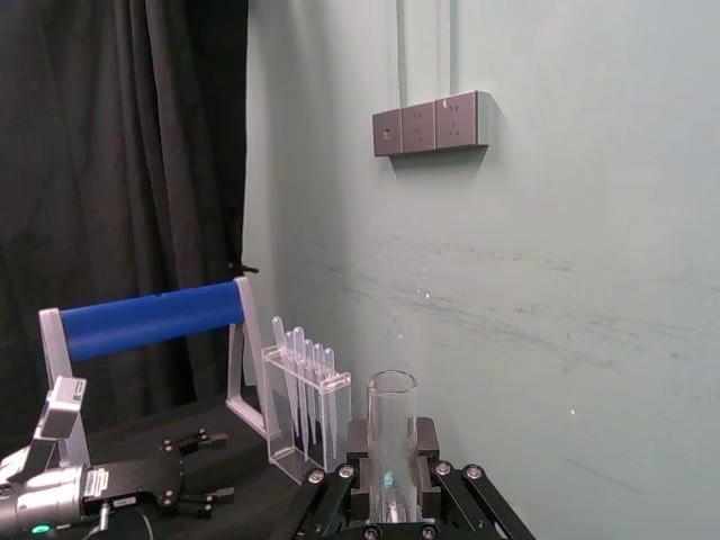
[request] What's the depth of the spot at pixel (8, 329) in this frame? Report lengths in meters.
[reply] 1.107 metres
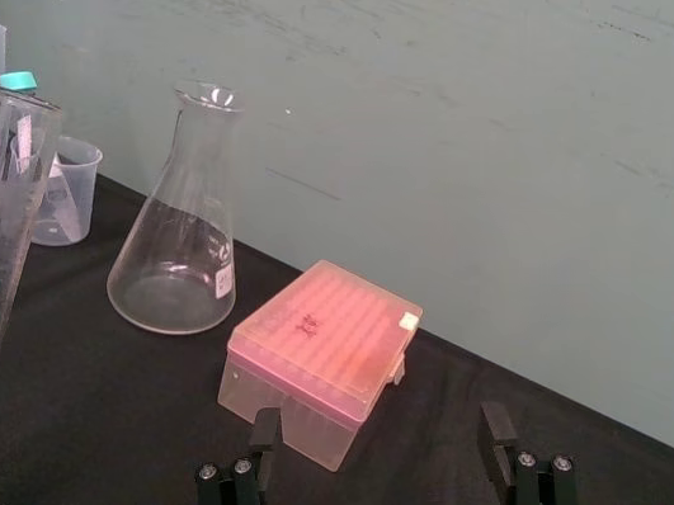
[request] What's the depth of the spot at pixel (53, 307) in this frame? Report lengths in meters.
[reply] 0.322 metres
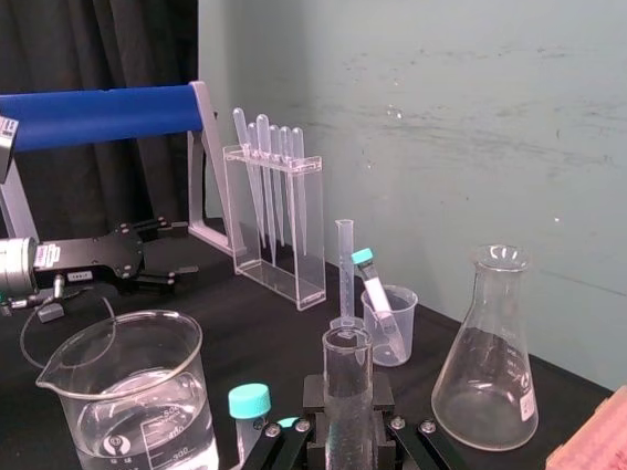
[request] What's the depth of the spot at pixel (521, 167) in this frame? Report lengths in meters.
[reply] 0.683 metres
